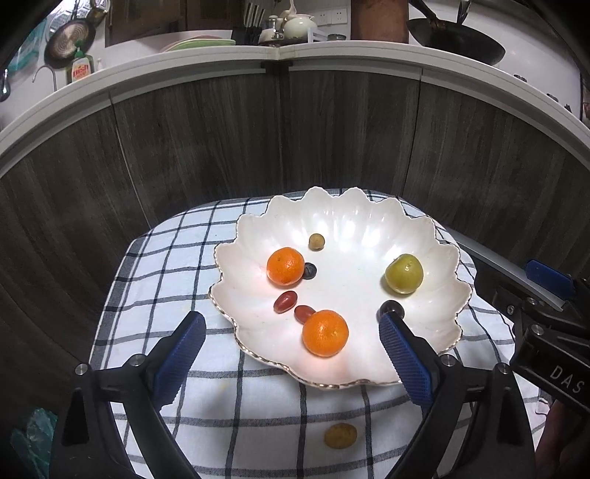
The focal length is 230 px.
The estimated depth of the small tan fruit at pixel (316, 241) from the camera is 31 centimetres.
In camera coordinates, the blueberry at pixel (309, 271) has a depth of 28 centimetres.
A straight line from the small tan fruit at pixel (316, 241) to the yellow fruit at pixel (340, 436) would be 24 centimetres long.
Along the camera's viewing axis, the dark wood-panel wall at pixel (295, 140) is 60 centimetres out.
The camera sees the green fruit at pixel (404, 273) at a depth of 23 centimetres.
